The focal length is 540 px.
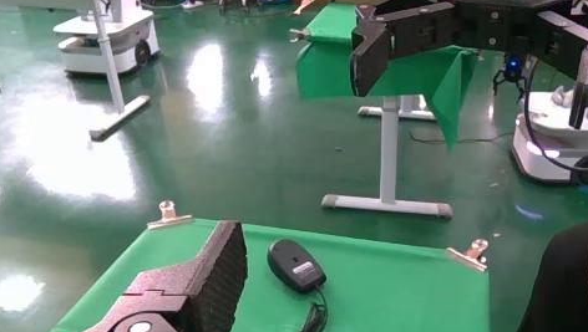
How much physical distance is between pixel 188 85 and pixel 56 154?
1.207 m

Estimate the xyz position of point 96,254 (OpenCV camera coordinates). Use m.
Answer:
(-0.846, 0.393, 2.509)

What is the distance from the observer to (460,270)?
0.897 meters

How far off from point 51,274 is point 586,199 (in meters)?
2.503

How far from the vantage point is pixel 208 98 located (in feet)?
13.182

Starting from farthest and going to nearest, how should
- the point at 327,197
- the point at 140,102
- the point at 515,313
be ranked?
the point at 140,102, the point at 327,197, the point at 515,313

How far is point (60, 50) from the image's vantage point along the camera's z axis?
4.793 metres

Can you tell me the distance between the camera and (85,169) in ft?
10.435

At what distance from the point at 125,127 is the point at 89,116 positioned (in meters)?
0.318

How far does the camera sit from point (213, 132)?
352.6cm

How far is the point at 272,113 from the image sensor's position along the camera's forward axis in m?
3.750

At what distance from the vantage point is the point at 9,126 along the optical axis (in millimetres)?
3694

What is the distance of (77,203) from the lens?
9.452 feet

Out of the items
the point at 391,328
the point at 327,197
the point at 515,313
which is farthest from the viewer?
the point at 327,197

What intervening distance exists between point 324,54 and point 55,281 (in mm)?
1436

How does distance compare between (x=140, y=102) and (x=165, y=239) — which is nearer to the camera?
(x=165, y=239)

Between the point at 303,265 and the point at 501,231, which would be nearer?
the point at 303,265

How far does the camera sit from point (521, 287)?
2.040 m

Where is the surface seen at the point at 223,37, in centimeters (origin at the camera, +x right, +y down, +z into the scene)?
(-62.4, -118.5, 534.7)

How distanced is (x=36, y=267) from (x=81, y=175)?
2.546 ft

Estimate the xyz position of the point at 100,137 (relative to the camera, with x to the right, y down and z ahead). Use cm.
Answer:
(-114.7, -16.2, 353.9)

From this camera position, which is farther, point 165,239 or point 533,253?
point 533,253

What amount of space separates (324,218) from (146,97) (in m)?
1.977
